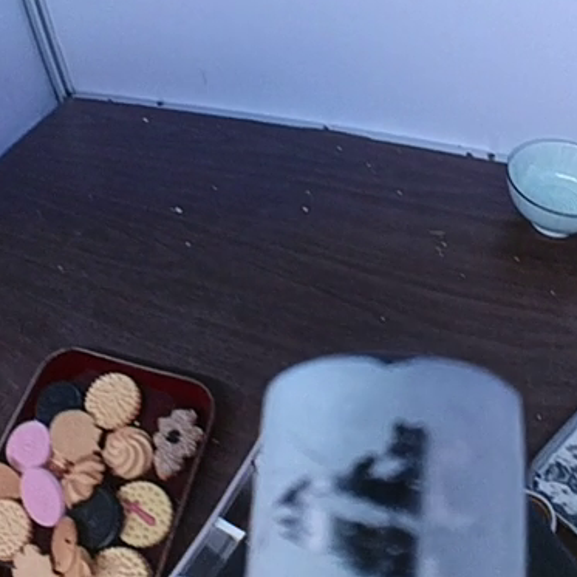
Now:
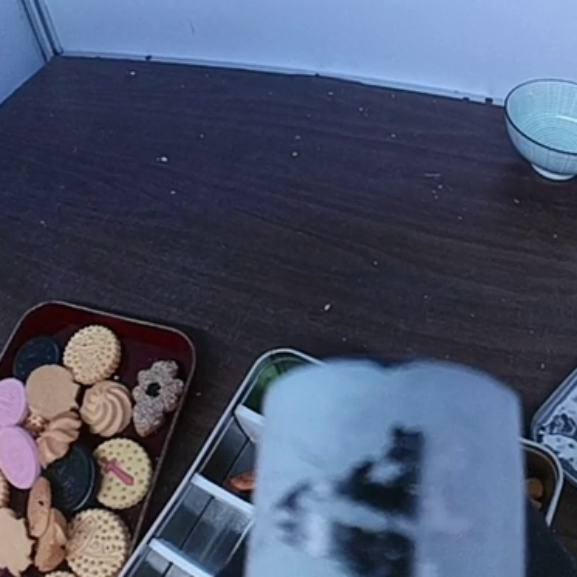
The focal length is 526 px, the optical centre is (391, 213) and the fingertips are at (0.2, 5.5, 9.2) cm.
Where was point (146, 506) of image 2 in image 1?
[168, 546]
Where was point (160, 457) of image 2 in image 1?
[181, 500]
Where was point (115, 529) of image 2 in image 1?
[138, 566]
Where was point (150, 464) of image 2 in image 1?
[172, 507]
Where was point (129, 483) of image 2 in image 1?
[151, 523]
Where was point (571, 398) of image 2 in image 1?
[565, 447]
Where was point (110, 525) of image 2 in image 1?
[133, 562]
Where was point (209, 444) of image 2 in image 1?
[231, 491]
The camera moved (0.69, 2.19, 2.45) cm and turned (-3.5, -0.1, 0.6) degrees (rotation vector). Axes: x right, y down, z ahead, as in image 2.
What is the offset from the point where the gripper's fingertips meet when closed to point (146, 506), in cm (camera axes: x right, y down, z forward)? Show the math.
In image 1: (168, 546)
Lens distortion: noticeable, but triangulation still works here
Without the rotation = (168, 546) rotated by (3.5, 0.1, -0.6) degrees = (180, 505)
Disparity in x = 180 - 146 = 34 px
Pixels from centre = 180 - 391 = -211 px
Depth = (focal length * move right - pixels from centre * move ahead) / disparity = (526 * 0.69 - (-211) * 2.45) / 34 = (362.94 - (-516.95)) / 34 = 879.89 / 34 = 25.9 cm
Right of the camera ~ -14.8 cm
Down from the camera ~ 17.6 cm
Offset = (right, down, depth) - fingertips = (-14.8, 17.6, 25.9) - (0.2, 5.5, 9.2) = (-15.0, 12.1, 16.7) cm
Between the fingers? no
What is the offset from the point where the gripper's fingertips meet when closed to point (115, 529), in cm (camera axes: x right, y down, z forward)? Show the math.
In image 1: (138, 566)
Lens distortion: noticeable, but triangulation still works here
Without the rotation = (138, 566) rotated by (3.5, 0.1, -0.6) degrees = (152, 523)
Disparity in x = 152 - 115 = 37 px
Pixels from centre = 152 - 391 = -239 px
Depth = (focal length * move right - pixels from centre * move ahead) / disparity = (526 * 0.69 - (-239) * 2.45) / 37 = (362.94 - (-585.55)) / 37 = 948.49 / 37 = 25.6 cm
Right of the camera ~ -17.3 cm
Down from the camera ~ 19.8 cm
Offset = (right, down, depth) - fingertips = (-17.3, 19.8, 25.6) - (0.2, 5.5, 9.2) = (-17.5, 14.3, 16.4) cm
Between the fingers? no
